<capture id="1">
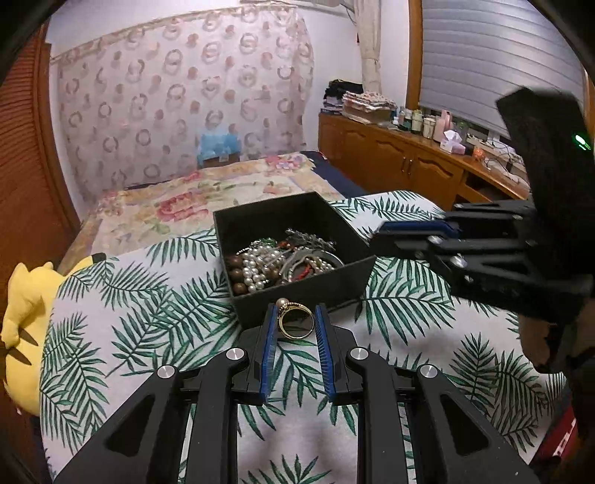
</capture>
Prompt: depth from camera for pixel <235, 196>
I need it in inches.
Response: Pixel <235, 196> sits about 39.9 in away.

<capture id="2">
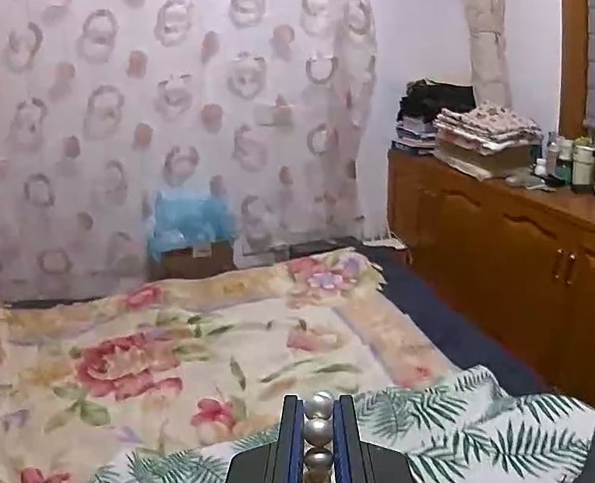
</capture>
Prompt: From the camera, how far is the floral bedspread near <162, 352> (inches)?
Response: It's 44.1 in away.

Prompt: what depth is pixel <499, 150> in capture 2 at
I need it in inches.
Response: Maybe 64.9 in.

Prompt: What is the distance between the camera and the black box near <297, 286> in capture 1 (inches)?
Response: It's about 6.8 in away.

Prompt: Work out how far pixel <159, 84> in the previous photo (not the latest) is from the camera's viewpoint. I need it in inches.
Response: Looks like 47.1 in.

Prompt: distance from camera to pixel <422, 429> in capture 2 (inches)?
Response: I'd say 25.1 in.

